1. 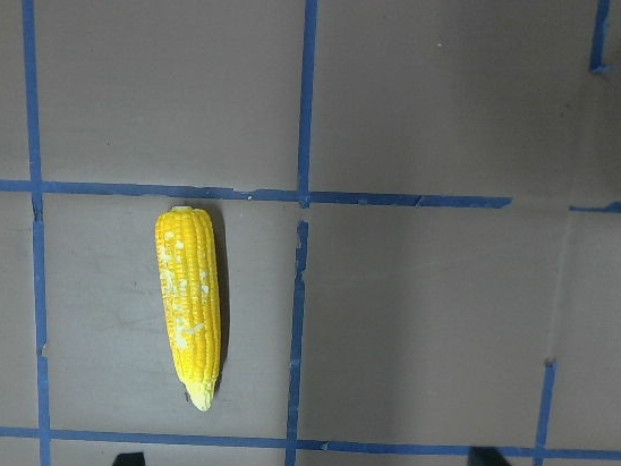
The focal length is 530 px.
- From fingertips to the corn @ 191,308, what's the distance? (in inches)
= 11.3
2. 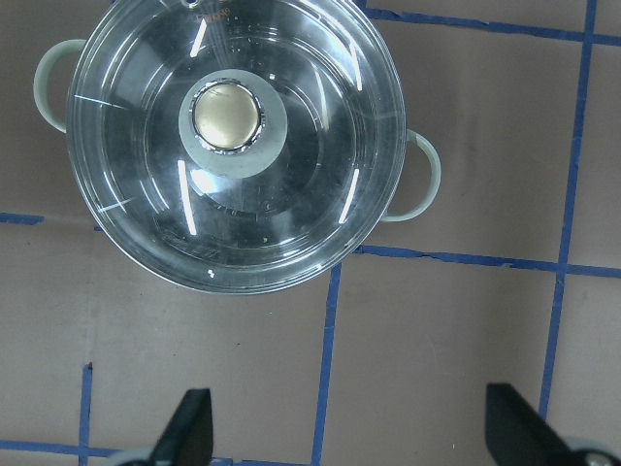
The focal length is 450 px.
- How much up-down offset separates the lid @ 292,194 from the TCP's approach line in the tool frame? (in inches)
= up: 2.5
